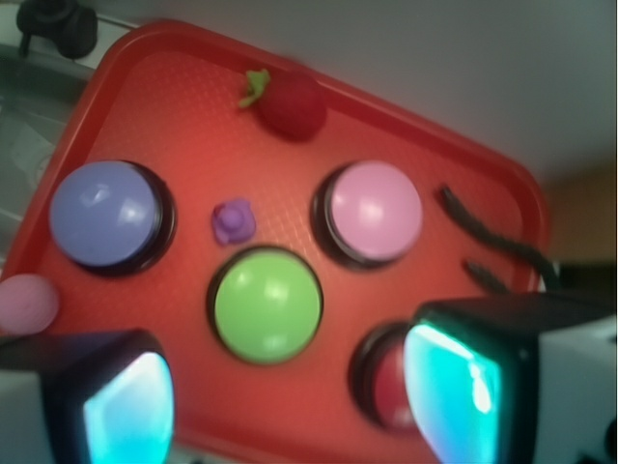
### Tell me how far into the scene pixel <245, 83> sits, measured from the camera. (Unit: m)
0.265 metres.

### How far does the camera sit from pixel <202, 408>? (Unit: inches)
8.9 inches.

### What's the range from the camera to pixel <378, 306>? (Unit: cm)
25.2 centimetres.

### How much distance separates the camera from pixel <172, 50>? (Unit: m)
0.260 metres.

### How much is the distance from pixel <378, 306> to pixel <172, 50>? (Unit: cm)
27.3 centimetres.

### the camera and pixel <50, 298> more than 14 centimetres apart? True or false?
True.

